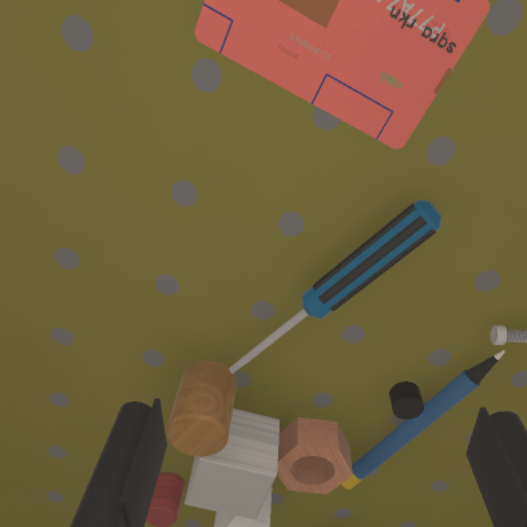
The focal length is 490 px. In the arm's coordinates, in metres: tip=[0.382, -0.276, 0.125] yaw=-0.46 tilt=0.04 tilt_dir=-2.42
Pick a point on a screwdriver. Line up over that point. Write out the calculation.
Screwdriver: pixel (360, 268)
Spot straight below the gripper: (312, 266)
Error right in the picture ≈ 0.019 m
Error up in the picture ≈ 0.008 m
Picture right, in the arm's axes = (cos(yaw), sin(yaw)) = (cos(-0.46), sin(-0.46)) = (0.896, -0.444)
Picture up, in the arm's axes = (-sin(yaw), cos(yaw)) = (0.444, 0.896)
Move = error right * picture right + error up * picture up = 0.019 * (0.896, -0.444) + 0.008 * (0.444, 0.896) = (0.021, -0.001) m
Goal = tip + move = (0.382, -0.276) + (0.021, -0.001) = (0.403, -0.277) m
Length of the move = sqrt(0.021^2 + (-0.001)^2) = 0.021 m
Lined up before moving (within 0.02 m)? 0.021 >= 0.02, so no
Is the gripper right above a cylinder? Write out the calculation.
Cylinder: pixel (202, 409)
Spot straight below the gripper: (312, 266)
Error right in the picture ≈ -0.047 m
Error up in the picture ≈ -0.056 m
Picture right, in the arm's axes = (cos(yaw), sin(yaw)) = (cos(-0.46), sin(-0.46)) = (0.896, -0.444)
Picture up, in the arm's axes = (-sin(yaw), cos(yaw)) = (0.444, 0.896)
Move = error right * picture right + error up * picture up = -0.047 * (0.896, -0.444) + (-0.056) * (0.444, 0.896) = (-0.067, -0.029) m
Goal = tip + move = (0.382, -0.276) + (-0.067, -0.029) = (0.315, -0.305) m
Length of the move = sqrt((-0.067)^2 + (-0.029)^2) = 0.073 m
Lined up (within 0.02 m)? 0.073 >= 0.02, so no
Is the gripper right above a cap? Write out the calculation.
Cap: pixel (405, 400)
Spot straight below the gripper: (312, 266)
Error right in the picture ≈ 0.051 m
Error up in the picture ≈ -0.069 m
Picture right, in the arm's axes = (cos(yaw), sin(yaw)) = (cos(-0.46), sin(-0.46)) = (0.896, -0.444)
Picture up, in the arm's axes = (-sin(yaw), cos(yaw)) = (0.444, 0.896)
Move = error right * picture right + error up * picture up = 0.051 * (0.896, -0.444) + (-0.069) * (0.444, 0.896) = (0.015, -0.084) m
Goal = tip + move = (0.382, -0.276) + (0.015, -0.084) = (0.397, -0.360) m
Length of the move = sqrt(0.015^2 + (-0.084)^2) = 0.085 m
Lined up (within 0.02 m)? 0.085 >= 0.02, so no
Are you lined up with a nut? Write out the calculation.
Nut: pixel (313, 468)
Spot straight below the gripper: (312, 266)
Error right in the picture ≈ 0.007 m
Error up in the picture ≈ -0.127 m
Picture right, in the arm's axes = (cos(yaw), sin(yaw)) = (cos(-0.46), sin(-0.46)) = (0.896, -0.444)
Picture up, in the arm's axes = (-sin(yaw), cos(yaw)) = (0.444, 0.896)
Move = error right * picture right + error up * picture up = 0.007 * (0.896, -0.444) + (-0.127) * (0.444, 0.896) = (-0.050, -0.117) m
Goal = tip + move = (0.382, -0.276) + (-0.050, -0.117) = (0.332, -0.393) m
Length of the move = sqrt((-0.050)^2 + (-0.117)^2) = 0.127 m
Lined up (within 0.02 m)? 0.127 >= 0.02, so no
